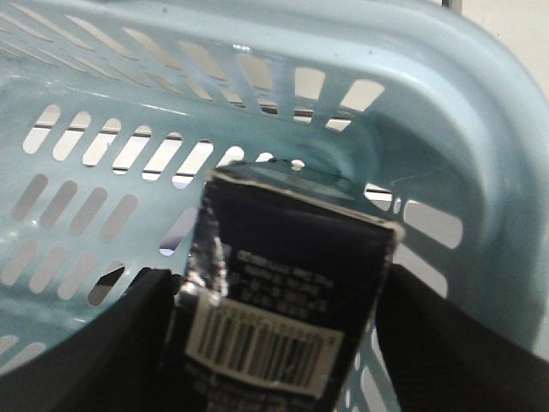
Query: How far sideways must you move the gripper to be aligned with the basket at x=447, y=112 (cm)?
Result: right by 4 cm
Query: How far from the camera would you say the basket at x=447, y=112 is (cm)?
Result: 10 cm
Query: Break down the path from the hand to the cookies at x=283, y=274 into its three gripper-frame parts. Answer in cm.
Result: right by 0 cm, up by 2 cm, back by 3 cm
Query: Please tell me if, in the camera image, the end effector must shift up or down to be aimed at the basket at x=447, y=112.
Result: up
